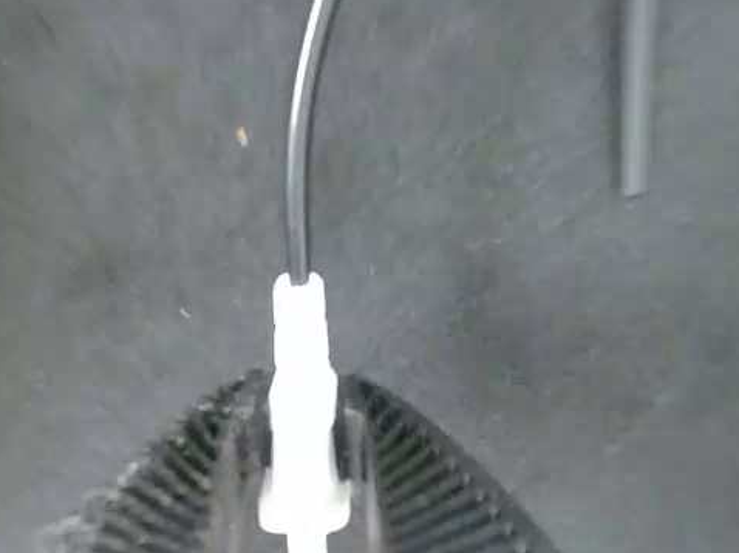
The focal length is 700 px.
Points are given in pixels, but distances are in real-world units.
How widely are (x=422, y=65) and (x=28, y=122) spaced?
0.086 meters

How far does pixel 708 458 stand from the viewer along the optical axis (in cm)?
19.4

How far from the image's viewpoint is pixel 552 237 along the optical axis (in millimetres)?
167

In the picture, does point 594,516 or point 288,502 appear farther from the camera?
point 594,516

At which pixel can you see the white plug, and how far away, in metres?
[302, 403], 0.122 metres

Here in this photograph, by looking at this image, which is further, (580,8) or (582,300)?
(582,300)

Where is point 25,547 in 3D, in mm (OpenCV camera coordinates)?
(-99, 78, 196)

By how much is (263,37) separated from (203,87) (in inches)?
0.65

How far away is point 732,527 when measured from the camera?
0.204 m

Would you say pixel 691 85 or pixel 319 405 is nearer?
pixel 319 405

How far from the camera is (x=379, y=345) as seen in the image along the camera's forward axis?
0.176 metres

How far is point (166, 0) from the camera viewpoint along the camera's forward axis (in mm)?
143

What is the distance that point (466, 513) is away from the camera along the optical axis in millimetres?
93

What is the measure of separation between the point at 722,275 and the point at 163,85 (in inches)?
5.39

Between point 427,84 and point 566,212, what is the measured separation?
4.4 centimetres

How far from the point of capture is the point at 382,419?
11.7 centimetres

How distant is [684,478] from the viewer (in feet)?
0.644

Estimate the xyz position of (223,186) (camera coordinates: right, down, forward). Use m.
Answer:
(-0.033, -0.021, 0.159)
